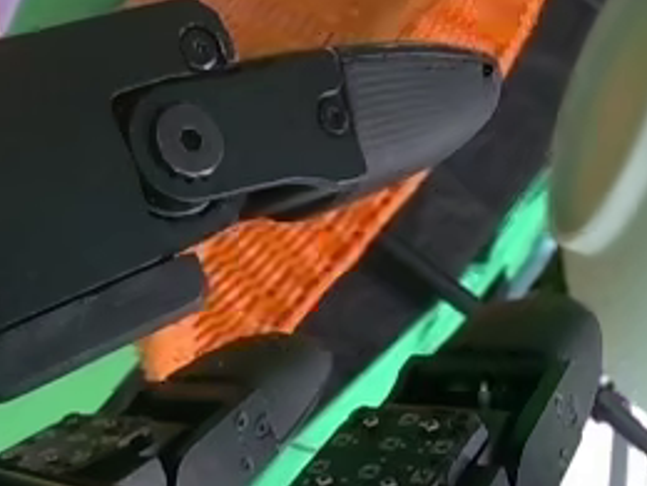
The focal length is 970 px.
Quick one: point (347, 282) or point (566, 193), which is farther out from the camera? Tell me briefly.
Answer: Point (347, 282), by depth.
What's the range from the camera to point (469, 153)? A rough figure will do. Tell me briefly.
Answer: 1084 millimetres.
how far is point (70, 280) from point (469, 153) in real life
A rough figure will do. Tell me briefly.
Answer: Around 1024 millimetres.
